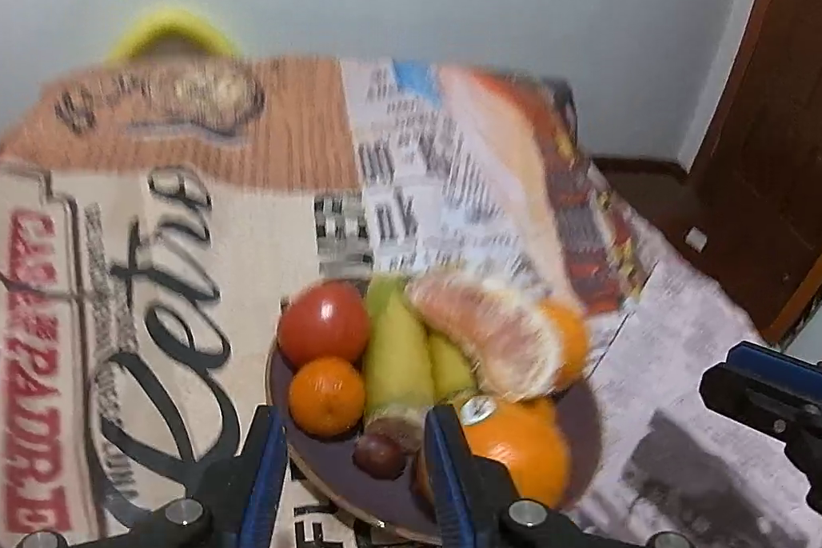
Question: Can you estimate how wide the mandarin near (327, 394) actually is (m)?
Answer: 0.04

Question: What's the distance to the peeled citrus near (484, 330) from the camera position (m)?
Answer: 0.25

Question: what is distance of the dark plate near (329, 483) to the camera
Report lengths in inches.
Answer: 8

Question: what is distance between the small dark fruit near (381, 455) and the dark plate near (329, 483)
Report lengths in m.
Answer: 0.03

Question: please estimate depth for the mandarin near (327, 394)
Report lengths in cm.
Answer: 22

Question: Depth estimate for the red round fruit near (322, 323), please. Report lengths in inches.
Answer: 10

